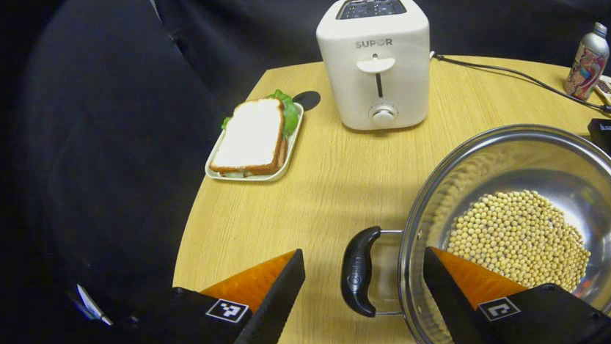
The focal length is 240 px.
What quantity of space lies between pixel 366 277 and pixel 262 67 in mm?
531

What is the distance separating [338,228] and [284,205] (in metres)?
0.072

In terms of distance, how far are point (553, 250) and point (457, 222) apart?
116 millimetres

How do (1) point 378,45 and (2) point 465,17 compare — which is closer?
(1) point 378,45

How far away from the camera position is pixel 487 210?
175mm

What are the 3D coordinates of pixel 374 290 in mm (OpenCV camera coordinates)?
(56, 126, 187)

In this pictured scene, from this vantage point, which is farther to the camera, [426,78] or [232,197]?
[232,197]

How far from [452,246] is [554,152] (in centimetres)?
15.1

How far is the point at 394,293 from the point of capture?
17.8cm

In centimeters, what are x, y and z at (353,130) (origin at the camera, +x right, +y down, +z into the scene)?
(6.3, -6.2, 30.3)

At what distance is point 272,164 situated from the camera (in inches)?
10.76

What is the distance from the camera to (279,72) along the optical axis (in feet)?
1.554

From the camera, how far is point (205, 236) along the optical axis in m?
0.282

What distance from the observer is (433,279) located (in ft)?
0.359

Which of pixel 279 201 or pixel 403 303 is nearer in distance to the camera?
pixel 403 303

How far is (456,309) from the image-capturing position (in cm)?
7.2

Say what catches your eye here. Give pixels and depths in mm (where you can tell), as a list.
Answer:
- sandwich (254, 138): 299 mm
- bottle (587, 61)
- toaster (375, 61): 195 mm
- table (333, 183): 267 mm
- pot (524, 233): 145 mm

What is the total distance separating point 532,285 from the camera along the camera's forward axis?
113 mm
